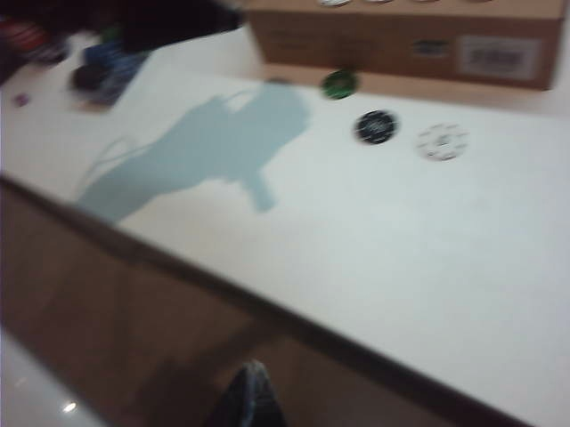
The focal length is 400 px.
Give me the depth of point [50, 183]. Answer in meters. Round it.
Maybe 0.48 m.
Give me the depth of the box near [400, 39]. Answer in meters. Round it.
Maybe 0.36 m.
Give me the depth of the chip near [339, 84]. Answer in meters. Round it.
Maybe 0.41 m.
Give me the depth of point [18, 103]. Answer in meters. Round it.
Maybe 0.59 m.
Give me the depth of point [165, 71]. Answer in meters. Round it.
Maybe 0.52 m.
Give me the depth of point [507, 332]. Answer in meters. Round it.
Maybe 0.26 m.
